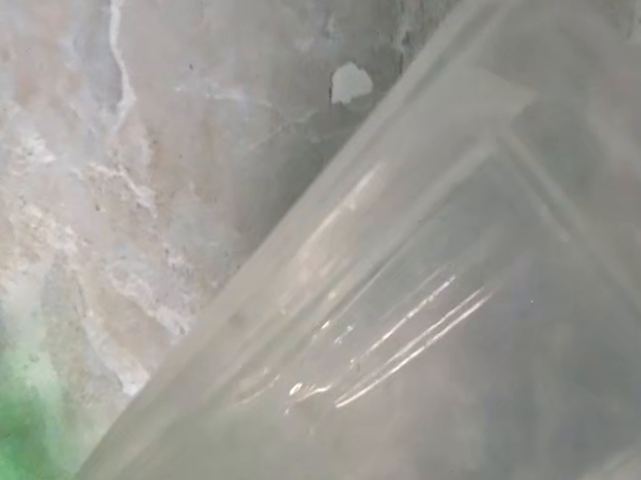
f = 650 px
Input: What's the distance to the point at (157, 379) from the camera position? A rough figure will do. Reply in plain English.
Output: The z-distance from the camera to the point at (157, 379) is 0.15 meters.
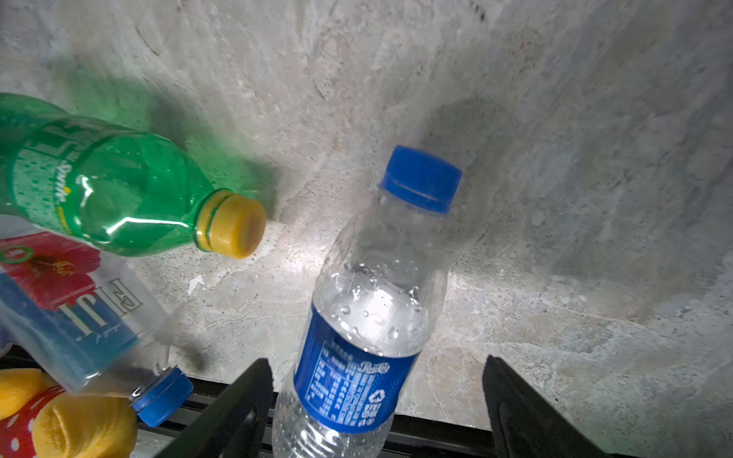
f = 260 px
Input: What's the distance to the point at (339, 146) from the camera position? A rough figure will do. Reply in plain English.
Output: The z-distance from the camera to the point at (339, 146) is 0.14 meters.
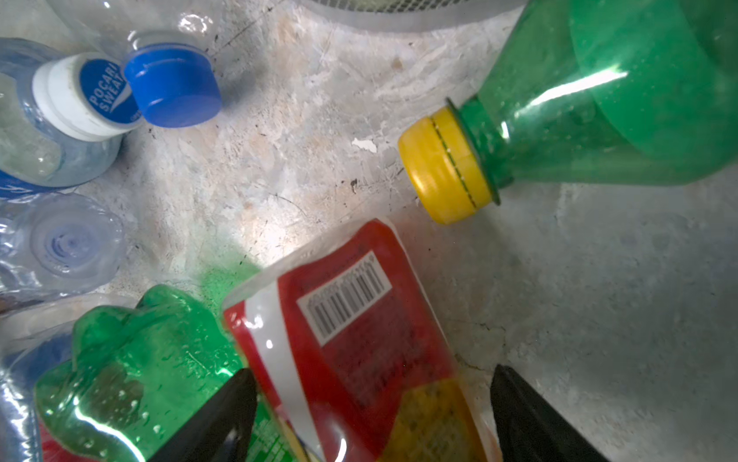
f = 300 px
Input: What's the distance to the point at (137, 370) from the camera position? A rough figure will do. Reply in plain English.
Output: The z-distance from the camera to the point at (137, 370) is 0.10 meters.
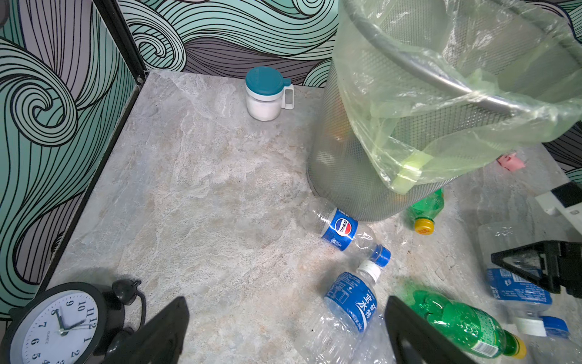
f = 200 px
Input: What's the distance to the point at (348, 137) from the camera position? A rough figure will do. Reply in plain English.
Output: The z-distance from the camera to the point at (348, 137) is 0.26 meters.
